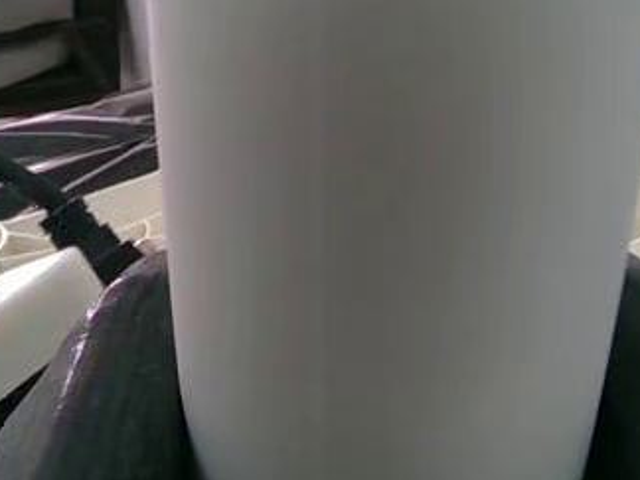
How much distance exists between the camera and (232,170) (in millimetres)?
55

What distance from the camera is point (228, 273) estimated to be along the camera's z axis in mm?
56

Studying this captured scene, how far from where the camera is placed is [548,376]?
58 millimetres

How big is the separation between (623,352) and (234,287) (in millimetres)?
32

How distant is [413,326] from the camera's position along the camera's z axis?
0.177 ft

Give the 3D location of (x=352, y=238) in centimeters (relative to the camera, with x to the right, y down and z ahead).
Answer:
(0.2, 0.0, 5.3)

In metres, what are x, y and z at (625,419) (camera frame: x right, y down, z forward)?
(0.023, 0.013, 0.062)

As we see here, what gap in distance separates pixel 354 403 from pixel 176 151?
0.071ft

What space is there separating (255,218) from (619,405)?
0.032 meters

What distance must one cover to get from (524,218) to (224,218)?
20 millimetres

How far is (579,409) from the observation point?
0.062 meters

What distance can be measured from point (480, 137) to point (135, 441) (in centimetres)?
3.3

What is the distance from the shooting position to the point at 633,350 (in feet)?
0.212

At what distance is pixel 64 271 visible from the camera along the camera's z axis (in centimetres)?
14.3

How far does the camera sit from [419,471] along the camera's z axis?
5.7 centimetres

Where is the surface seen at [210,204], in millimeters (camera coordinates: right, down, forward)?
(-8, -3, 56)

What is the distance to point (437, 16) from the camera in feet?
0.181
